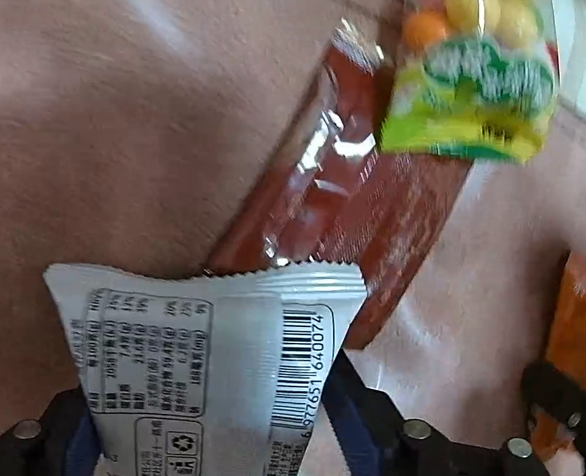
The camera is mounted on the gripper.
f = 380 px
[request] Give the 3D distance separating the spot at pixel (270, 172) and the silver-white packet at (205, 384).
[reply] ~6.9 centimetres
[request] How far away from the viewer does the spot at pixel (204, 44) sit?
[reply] ~11.2 centimetres
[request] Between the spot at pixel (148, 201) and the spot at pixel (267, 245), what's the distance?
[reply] ~4.0 centimetres
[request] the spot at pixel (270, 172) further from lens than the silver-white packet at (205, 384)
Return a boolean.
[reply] True
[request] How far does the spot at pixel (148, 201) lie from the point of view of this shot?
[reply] ~11.0 centimetres
